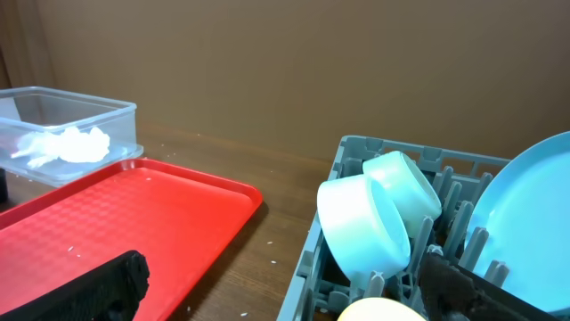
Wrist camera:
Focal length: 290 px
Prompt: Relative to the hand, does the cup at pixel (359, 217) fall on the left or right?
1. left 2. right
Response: 2

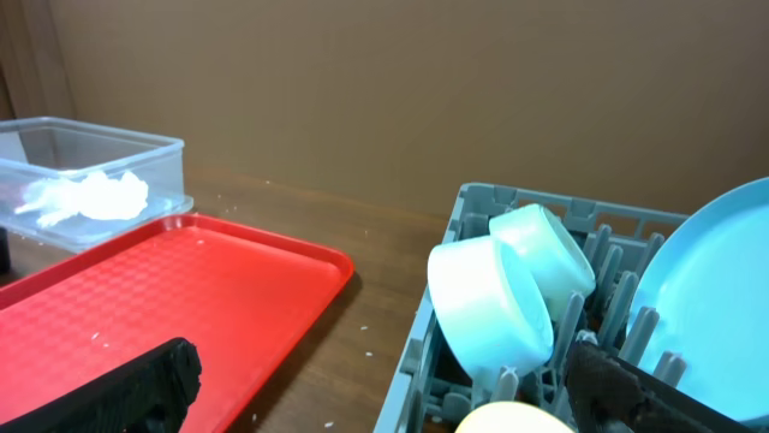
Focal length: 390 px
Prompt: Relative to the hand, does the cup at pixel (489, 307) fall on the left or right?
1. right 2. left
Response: 1

